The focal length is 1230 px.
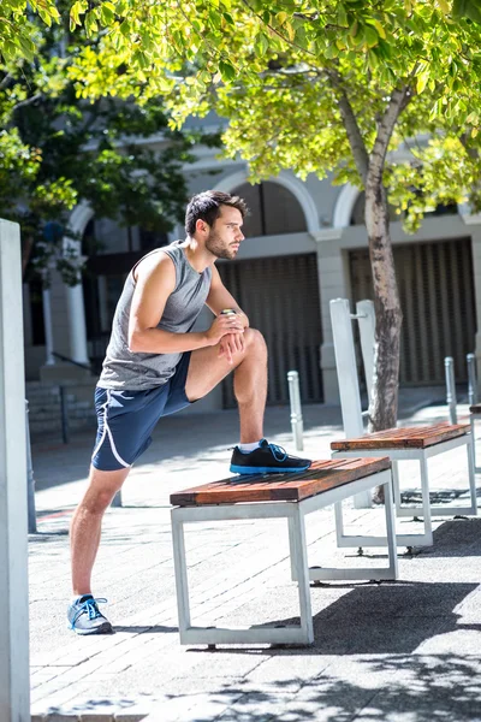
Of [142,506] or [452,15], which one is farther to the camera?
[142,506]

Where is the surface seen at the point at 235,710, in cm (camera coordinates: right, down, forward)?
(-2, 103, 364)

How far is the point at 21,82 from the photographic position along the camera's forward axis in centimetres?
2278

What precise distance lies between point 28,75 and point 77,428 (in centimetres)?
699

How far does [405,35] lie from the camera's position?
6441mm

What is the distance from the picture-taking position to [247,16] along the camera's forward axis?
9.39m

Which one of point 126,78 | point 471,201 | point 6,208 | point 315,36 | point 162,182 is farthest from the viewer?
point 162,182

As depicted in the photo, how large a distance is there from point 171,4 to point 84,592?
131 inches

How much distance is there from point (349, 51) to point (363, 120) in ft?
20.6

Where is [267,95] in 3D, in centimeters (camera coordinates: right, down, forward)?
(25, -241, 1120)

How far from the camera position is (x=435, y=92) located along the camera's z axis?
34.6 ft

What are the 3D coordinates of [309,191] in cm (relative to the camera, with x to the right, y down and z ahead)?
(150, -365, 2662)

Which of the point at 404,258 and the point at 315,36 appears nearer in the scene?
the point at 315,36

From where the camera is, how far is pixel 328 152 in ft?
38.3

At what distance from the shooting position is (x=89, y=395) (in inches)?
1024

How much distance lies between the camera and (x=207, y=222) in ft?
17.1

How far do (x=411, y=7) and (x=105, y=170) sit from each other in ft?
59.2

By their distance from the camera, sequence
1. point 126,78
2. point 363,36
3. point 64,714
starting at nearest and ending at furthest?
point 64,714, point 363,36, point 126,78

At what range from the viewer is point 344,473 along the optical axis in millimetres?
4934

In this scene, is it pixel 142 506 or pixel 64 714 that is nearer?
pixel 64 714

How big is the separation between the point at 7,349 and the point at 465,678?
5.70 feet

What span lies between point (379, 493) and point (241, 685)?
4.74m

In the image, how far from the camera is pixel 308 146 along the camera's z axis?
11.5m
